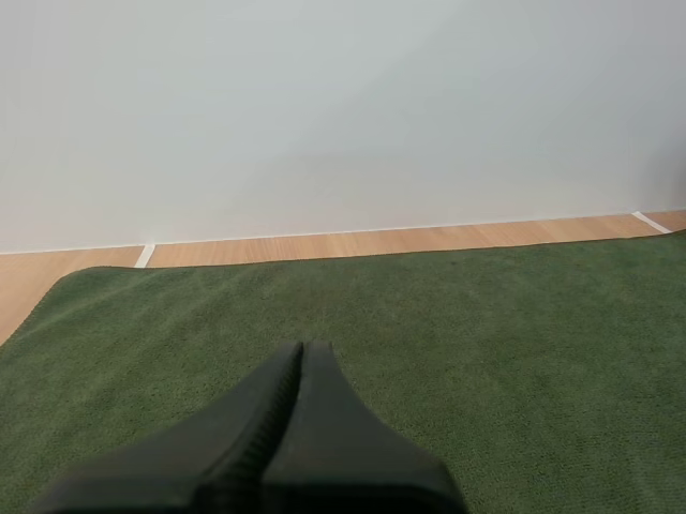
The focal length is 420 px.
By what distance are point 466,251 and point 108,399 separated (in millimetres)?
353

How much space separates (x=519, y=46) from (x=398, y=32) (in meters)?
0.125

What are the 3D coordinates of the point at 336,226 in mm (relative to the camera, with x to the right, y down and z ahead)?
(-17, -33, 495)

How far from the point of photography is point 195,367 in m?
0.304

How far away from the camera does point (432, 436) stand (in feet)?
0.838

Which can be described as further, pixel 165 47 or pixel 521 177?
pixel 521 177

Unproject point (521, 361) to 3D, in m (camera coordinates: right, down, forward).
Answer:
(0.128, 0.080, 0.311)

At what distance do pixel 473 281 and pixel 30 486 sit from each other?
1.172 feet

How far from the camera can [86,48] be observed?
1.199 ft

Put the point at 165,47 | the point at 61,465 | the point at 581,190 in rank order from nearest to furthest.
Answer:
the point at 61,465, the point at 165,47, the point at 581,190

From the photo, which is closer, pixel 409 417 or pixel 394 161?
pixel 409 417

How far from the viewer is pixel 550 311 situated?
0.362m

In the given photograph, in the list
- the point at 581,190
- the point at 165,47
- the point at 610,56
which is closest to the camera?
the point at 165,47

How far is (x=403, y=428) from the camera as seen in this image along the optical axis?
259mm

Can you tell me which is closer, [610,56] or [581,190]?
[610,56]

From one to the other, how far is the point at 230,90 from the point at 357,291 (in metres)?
0.229

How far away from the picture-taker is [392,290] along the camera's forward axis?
1.279 ft

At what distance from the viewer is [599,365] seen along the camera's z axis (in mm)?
306

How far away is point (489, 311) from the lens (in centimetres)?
36.2

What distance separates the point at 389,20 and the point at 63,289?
1.297 feet

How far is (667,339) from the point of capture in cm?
33.0

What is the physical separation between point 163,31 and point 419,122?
0.257 meters

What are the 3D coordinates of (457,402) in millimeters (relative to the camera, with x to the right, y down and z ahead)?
(72, 99, 279)
